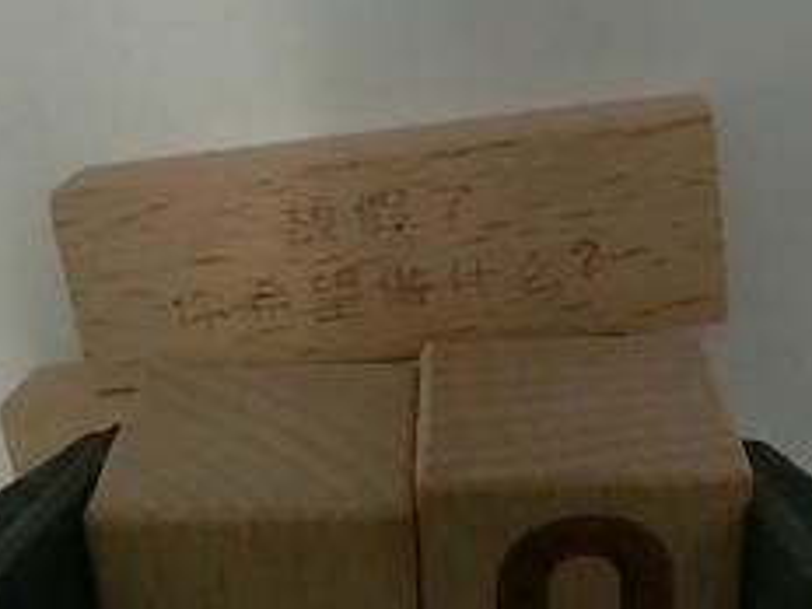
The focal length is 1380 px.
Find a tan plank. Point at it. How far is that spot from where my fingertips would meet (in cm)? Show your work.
Where the fingertips would meet: pixel (426, 474), depth ≈ 14.9 cm
Tan plank: pixel (565, 222), depth ≈ 15.2 cm
Ahead = object depth − fingertip depth = 15.2 − 14.9 = 0.3 cm
Right of the fingertips ≈ 1.5 cm
Down from the fingertips ≈ -2.7 cm
Distance = √(ahead² + right² + down²) = √(0.3² + 1.5² + (-2.7)²) = 3.1 cm
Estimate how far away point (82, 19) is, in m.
0.160
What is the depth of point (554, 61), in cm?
15.9
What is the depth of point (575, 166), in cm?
15.1
